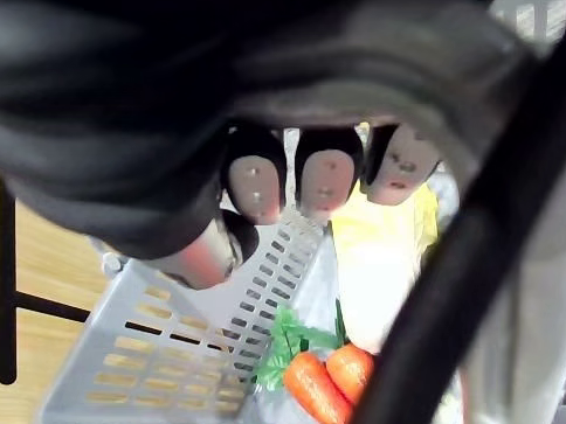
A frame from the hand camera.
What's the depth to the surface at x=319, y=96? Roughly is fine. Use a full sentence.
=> From where the picture was taken, the surface at x=319, y=96 is about 3 inches away.
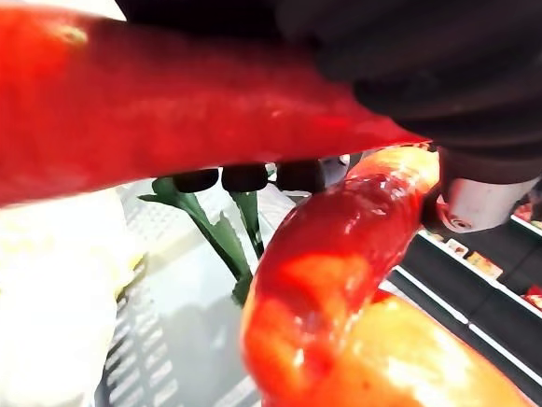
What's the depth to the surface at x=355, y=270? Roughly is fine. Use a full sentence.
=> From where the picture was taken, the surface at x=355, y=270 is about 3 inches away.
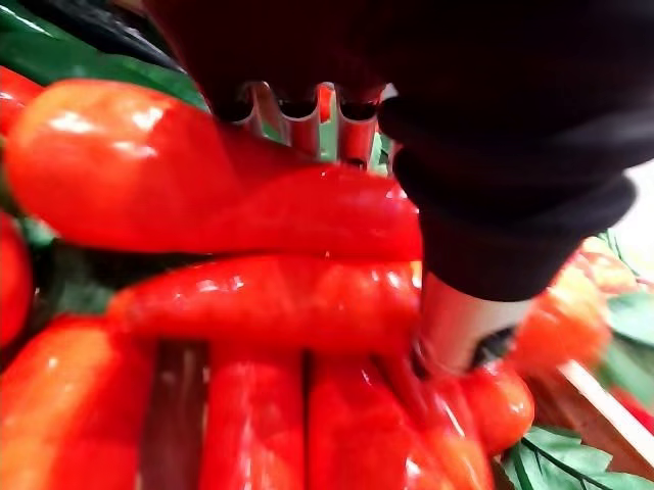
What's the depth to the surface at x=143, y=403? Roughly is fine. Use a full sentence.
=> From where the picture was taken, the surface at x=143, y=403 is about 4 inches away.
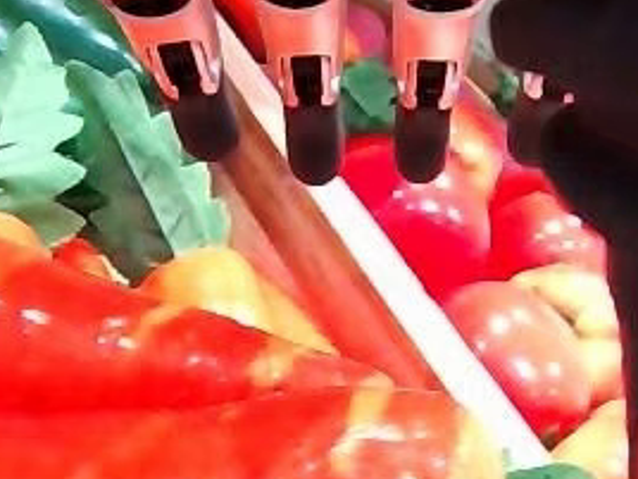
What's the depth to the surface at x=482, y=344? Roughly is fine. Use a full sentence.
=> From where the picture was taken, the surface at x=482, y=344 is about 8 inches away.
